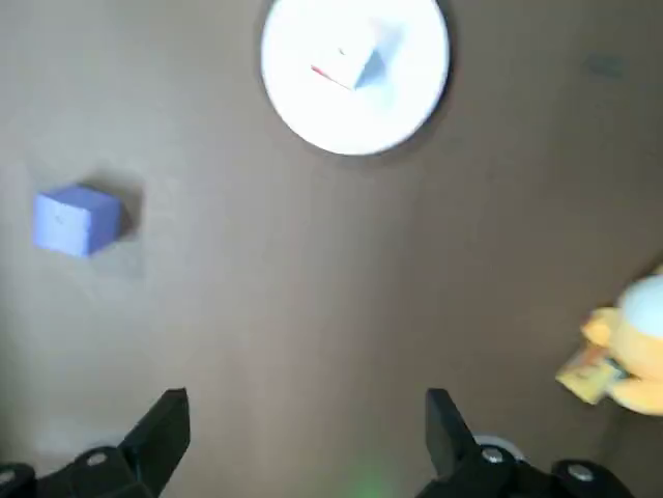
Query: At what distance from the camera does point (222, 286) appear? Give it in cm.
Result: 51.4 cm
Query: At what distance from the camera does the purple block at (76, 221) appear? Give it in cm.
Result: 42.9 cm
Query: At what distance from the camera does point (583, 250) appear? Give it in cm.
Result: 47.6 cm
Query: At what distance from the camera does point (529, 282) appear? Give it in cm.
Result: 49.3 cm
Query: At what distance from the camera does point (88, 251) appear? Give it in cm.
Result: 44.5 cm
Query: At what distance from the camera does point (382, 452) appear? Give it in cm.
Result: 58.9 cm
